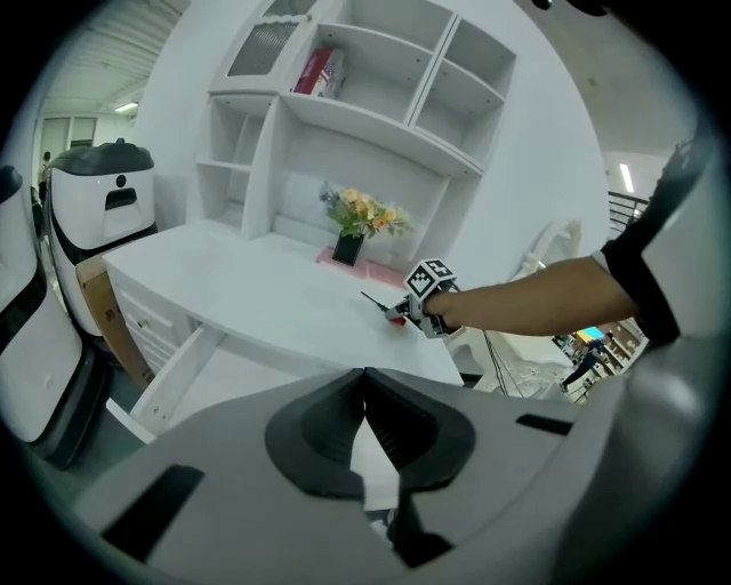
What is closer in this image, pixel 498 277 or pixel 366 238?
pixel 366 238

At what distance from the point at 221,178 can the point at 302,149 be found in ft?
1.23

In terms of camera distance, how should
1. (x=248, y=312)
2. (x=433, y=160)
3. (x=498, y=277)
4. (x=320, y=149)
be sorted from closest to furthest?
(x=248, y=312), (x=433, y=160), (x=320, y=149), (x=498, y=277)

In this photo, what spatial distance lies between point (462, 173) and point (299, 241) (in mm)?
733

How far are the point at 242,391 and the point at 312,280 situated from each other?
0.34 meters

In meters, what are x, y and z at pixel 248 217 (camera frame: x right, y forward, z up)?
(-0.411, 0.519, 0.252)

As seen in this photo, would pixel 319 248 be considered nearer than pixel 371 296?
No

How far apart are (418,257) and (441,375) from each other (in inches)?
22.24

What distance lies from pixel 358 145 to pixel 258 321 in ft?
2.48

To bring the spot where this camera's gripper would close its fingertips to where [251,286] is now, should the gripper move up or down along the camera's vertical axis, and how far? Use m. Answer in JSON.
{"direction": "up", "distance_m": 0.059}

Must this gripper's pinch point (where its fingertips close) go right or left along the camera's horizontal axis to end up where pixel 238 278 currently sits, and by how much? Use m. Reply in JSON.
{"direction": "left", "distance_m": 0.327}

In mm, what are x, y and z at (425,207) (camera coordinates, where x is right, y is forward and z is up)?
(284, 732, 378)

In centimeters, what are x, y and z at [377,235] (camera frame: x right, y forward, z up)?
(6.2, 79.0, 24.9)

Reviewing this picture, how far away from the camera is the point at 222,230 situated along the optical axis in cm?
56.2

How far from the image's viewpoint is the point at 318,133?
1.865 ft

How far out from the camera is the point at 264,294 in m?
0.37

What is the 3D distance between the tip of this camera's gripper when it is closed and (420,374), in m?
0.29

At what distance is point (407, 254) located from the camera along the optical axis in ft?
2.75

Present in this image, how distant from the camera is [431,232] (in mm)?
731

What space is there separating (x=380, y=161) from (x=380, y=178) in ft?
0.24

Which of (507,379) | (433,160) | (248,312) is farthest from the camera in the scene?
(507,379)

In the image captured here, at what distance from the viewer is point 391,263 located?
85.4cm

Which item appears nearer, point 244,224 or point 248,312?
point 248,312

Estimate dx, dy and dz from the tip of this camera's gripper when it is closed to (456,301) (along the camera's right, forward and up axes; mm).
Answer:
(170, 200, 29)

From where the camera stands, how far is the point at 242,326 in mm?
275

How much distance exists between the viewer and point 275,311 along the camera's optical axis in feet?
1.12

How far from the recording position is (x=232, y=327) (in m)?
0.26
